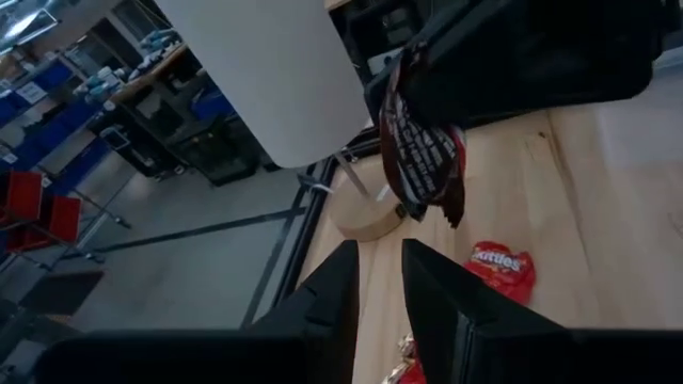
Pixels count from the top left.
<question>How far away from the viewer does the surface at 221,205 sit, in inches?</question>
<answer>111.9in, roughly.</answer>
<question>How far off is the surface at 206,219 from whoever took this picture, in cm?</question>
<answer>It's 280.8cm away.</answer>
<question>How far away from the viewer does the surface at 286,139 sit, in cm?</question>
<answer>41.5cm or so.</answer>
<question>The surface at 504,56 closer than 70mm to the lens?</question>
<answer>No</answer>
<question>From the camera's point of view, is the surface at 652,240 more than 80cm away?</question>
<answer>No</answer>
